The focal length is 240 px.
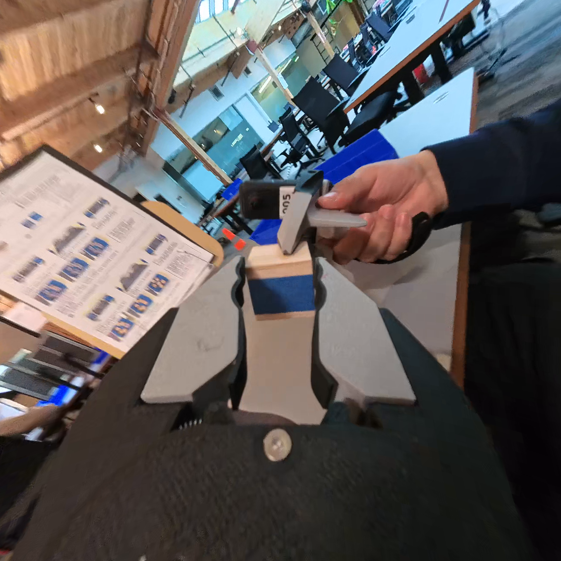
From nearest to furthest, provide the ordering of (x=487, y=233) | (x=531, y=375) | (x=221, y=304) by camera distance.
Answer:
(x=221, y=304) → (x=531, y=375) → (x=487, y=233)

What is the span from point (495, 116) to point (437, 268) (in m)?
2.17

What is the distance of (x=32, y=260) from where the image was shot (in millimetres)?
465

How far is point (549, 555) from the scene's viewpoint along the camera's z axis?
0.20 metres

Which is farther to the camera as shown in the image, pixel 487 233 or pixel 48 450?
pixel 48 450

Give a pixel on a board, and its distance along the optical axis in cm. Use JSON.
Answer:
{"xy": [91, 242], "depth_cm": 50.9}

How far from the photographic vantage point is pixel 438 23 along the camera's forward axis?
1282 mm

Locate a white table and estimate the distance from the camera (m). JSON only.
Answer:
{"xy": [425, 136], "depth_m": 0.509}

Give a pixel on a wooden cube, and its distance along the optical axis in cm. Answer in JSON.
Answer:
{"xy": [280, 294], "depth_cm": 13.7}

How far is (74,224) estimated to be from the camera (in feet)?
1.66

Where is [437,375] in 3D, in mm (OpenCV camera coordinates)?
(46, 28, 68)

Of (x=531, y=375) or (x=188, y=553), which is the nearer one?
(x=188, y=553)

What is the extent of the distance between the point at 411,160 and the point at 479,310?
0.881 feet

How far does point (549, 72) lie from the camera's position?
1.52m

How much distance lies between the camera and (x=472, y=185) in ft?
0.73

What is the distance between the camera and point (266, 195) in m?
0.27

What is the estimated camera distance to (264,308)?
0.469 ft

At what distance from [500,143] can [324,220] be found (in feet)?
0.65

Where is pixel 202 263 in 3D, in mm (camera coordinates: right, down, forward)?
(-194, -42, 583)

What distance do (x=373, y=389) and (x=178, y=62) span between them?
618.7 centimetres
